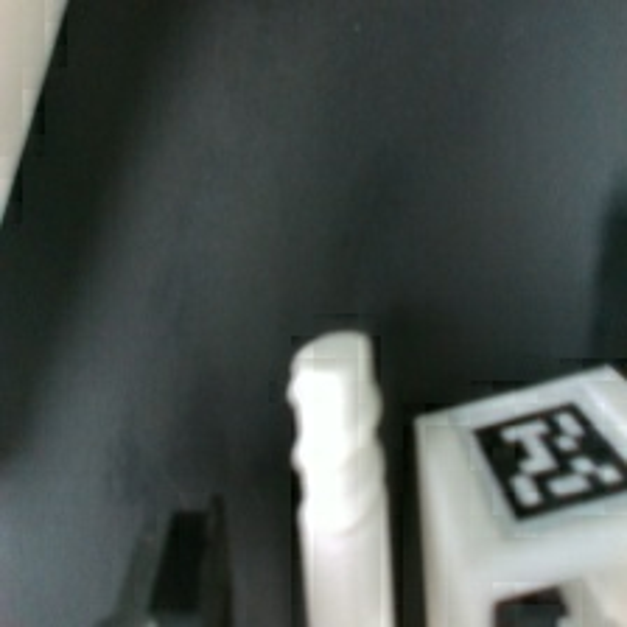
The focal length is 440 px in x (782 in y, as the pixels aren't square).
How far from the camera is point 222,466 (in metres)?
0.093

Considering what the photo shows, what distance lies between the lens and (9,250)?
0.086 meters

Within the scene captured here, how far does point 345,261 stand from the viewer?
87 millimetres

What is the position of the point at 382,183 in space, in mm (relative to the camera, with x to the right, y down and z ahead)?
(12, -14, 85)

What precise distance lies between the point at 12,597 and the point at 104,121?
6.3 centimetres

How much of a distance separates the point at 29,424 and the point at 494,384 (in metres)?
0.095

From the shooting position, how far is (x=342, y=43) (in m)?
0.081

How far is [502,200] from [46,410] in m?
0.094

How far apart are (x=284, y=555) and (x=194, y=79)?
0.189 feet

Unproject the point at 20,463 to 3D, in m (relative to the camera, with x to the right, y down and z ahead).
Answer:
(-0.062, 0.018, 0.092)

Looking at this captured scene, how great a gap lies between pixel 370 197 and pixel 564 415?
0.041 meters

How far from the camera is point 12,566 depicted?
9.5 centimetres

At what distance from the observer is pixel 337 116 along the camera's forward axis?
83 mm

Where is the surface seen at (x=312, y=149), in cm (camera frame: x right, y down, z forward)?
(-0.1, -1.7, 8.4)

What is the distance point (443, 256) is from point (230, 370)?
44 millimetres

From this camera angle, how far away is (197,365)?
0.090m

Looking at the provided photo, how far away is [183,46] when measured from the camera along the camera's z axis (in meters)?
0.081

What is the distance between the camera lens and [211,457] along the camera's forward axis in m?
0.092
